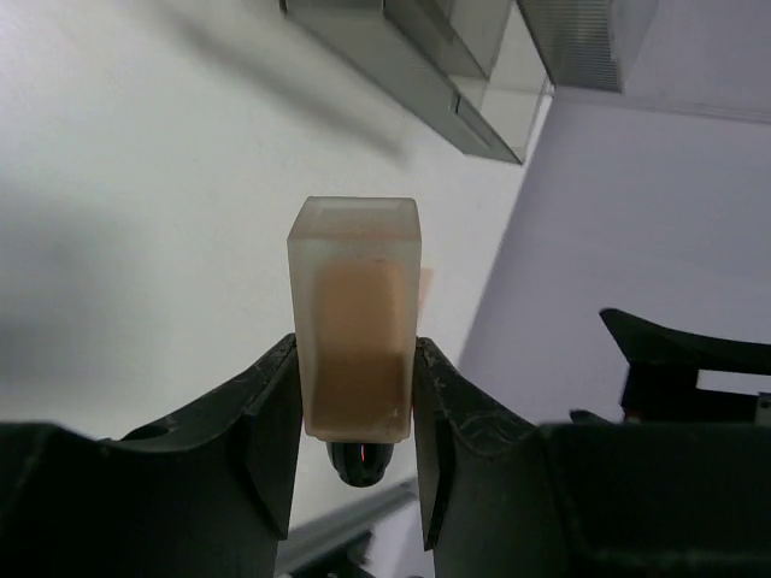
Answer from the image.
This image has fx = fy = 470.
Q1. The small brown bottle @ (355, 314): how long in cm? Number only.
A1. 7.3

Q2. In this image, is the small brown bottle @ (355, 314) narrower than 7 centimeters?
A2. Yes

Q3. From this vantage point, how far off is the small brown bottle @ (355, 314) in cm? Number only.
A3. 12.3

